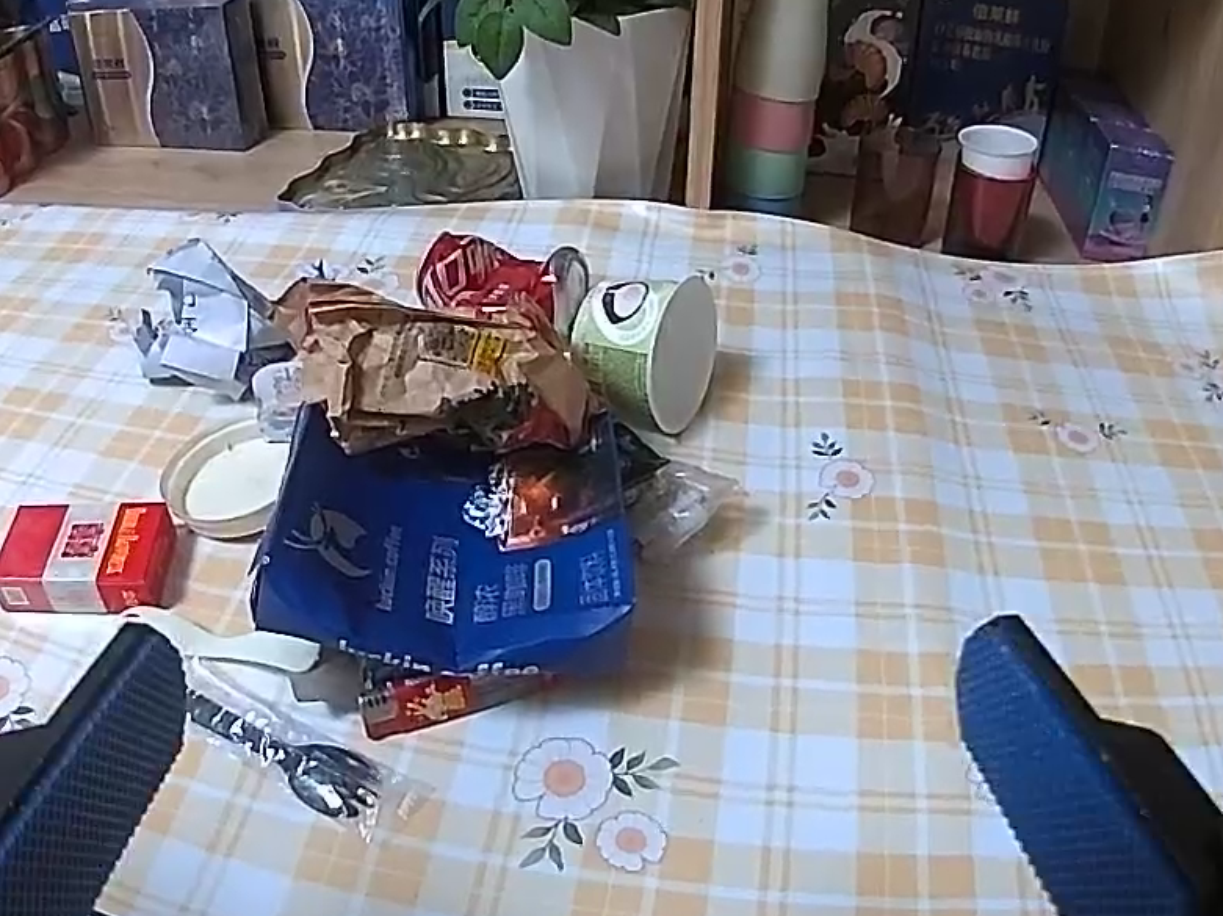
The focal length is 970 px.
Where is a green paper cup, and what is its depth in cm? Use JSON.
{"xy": [650, 348], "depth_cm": 48.8}
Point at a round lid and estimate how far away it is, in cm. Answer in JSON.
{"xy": [221, 476], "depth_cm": 49.7}
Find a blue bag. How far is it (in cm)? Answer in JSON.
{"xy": [440, 575], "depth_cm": 37.7}
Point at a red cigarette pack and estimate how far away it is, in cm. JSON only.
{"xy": [83, 558], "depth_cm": 41.3}
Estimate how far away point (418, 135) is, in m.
0.960
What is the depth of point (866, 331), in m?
0.613
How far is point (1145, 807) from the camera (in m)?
0.069
